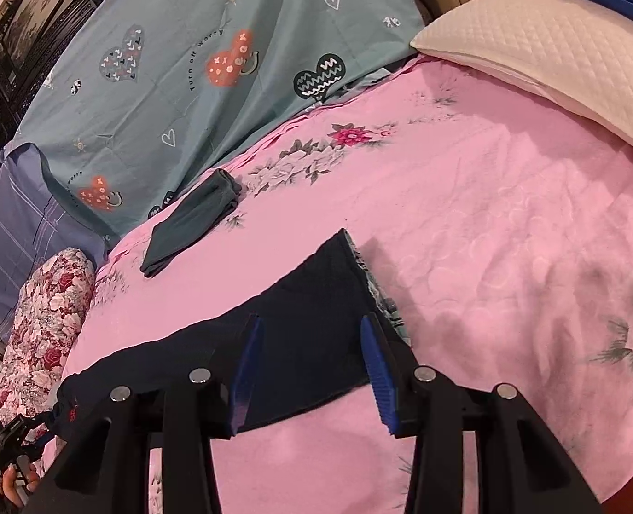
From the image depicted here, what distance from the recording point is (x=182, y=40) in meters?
0.487

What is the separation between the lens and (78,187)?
2.128 ft

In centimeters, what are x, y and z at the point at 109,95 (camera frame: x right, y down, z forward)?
(-55.8, -43.2, 51.7)

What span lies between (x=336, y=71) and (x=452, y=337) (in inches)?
26.52

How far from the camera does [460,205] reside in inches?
9.48

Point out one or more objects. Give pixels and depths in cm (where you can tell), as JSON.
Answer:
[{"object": "folded dark green garment", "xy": [193, 221], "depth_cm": 51.4}, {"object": "teal heart-print sheet", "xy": [225, 64], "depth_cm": 53.8}, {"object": "white pillow", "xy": [571, 64]}, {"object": "pink sheet", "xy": [502, 225], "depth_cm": 19.7}, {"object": "pants", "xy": [309, 317], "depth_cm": 20.9}]

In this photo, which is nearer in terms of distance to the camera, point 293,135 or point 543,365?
point 543,365

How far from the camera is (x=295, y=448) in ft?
0.493

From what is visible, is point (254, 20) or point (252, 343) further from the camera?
point (254, 20)

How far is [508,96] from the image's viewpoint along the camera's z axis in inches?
12.43

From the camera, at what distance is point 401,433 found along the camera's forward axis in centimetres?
6.5

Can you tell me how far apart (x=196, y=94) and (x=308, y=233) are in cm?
54.3

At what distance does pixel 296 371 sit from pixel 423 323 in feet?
0.305

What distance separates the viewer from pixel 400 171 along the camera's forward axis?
1.086 ft

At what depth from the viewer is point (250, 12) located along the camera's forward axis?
0.468 m

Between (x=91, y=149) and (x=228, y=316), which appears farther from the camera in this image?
(x=91, y=149)

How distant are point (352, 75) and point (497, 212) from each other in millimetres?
552

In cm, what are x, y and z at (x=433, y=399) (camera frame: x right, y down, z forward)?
(3.2, 3.9, 6.6)
